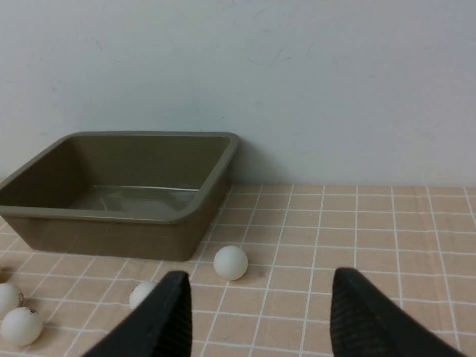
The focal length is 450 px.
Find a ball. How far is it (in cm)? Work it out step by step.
Pixel: (230, 258)
Endpoints: (214, 257), (246, 268)
Size in the image = √((246 − 214)² + (268 − 257)²) = 34 px
Physical size ≈ 3.9 cm
Distance = focal length × physical size ÷ size in the image = 450 × 3.9 ÷ 34 = 51.6 cm
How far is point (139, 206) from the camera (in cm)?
69.6
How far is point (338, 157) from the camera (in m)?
0.663
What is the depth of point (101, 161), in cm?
74.4
